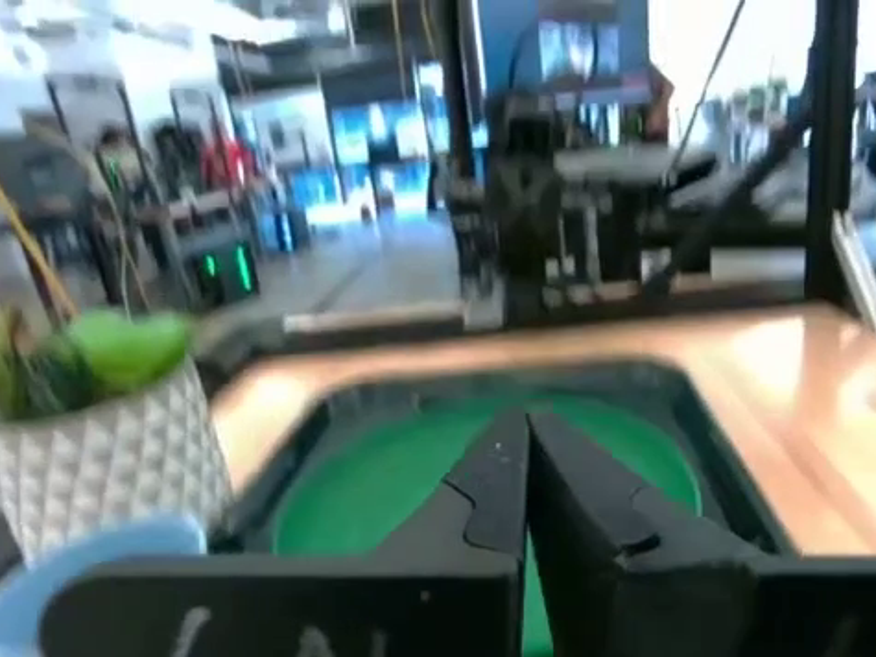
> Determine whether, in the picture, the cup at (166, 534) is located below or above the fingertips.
below
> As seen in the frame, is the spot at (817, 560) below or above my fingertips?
below
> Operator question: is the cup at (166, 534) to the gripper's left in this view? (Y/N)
Y
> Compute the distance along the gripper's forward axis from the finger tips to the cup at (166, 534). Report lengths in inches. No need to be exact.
5
